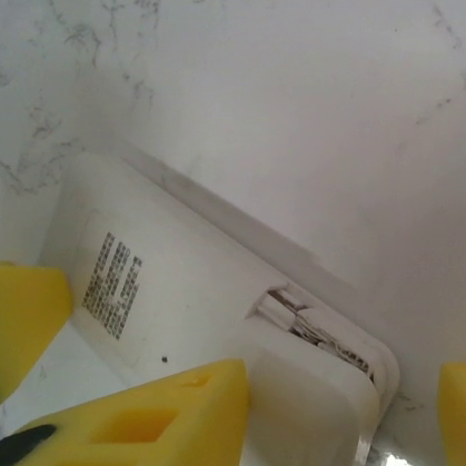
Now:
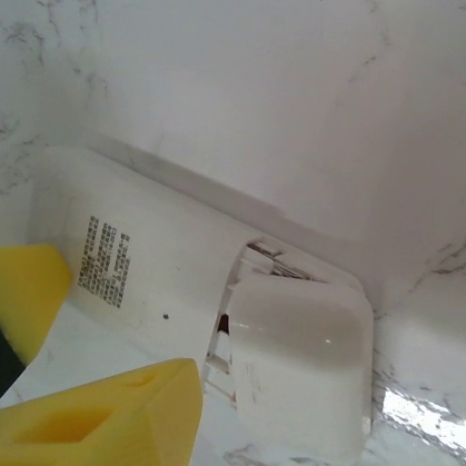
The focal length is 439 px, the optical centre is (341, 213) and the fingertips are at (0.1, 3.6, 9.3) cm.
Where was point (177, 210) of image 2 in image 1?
[198, 240]
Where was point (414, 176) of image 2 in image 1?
out of view
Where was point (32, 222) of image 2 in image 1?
[51, 230]
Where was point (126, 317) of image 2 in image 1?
[123, 352]
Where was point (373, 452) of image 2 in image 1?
out of view
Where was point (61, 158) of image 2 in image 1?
[91, 166]
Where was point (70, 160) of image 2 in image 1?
[100, 170]
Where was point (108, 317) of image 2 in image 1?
[105, 347]
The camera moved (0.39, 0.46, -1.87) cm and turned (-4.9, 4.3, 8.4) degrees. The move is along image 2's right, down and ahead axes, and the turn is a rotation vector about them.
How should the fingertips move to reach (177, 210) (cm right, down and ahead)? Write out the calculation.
Match in image 1: (198, 240)
Lens distortion: small
Without the rotation = (198, 240) rotated by (4.9, -4.3, -8.4) degrees = (164, 226)
Disparity in y = 226 − 210 = 16 px
Pixels from centre = 226 − 213 = 13 px
Depth = (focal length × move down − pixels from centre × move ahead) / disparity = (439 × 0.46 − 13 × (-1.87)) / 16 = (201.94 − (-24.31)) / 16 = 226.25 / 16 = 14.1 cm
Right of the camera = (x − centre x) × depth / focal length = (177 − 341) × 14.1 / 439 = -5.3 cm
Down from the camera = (y − centre y) × depth / focal length = (210 − 213) × 14.1 / 439 = -0.1 cm
From the fingertips = (right, down, depth) − fingertips = (-5.3, -0.1, 14.1) − (0.1, 3.6, 9.3) = (-5.4, -3.7, 4.8) cm
Would the fingertips close on that exact spot? no
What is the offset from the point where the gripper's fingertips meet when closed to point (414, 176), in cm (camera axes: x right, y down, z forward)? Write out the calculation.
Match in image 1: out of view, so can't triangulate
Estimated depth ≈ 11.9 cm
Right of the camera = (x − centre x) × depth / focal length = (414 − 341) × 11.9 / 439 = 2.0 cm
Down from the camera = (y − centre y) × depth / focal length = (176 − 213) × 11.9 / 439 = -1.0 cm
From the fingertips = (right, down, depth) − fingertips = (2.0, -1.0, 11.9) − (0.1, 3.6, 9.3) = (1.9, -4.6, 2.6) cm
Would the fingertips close on that exact spot? no
